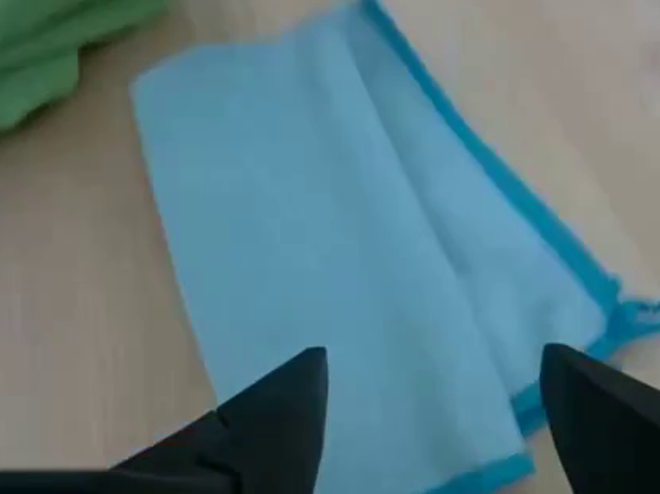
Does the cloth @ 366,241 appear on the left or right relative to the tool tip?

left

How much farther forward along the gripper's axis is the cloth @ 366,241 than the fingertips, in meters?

0.081 m

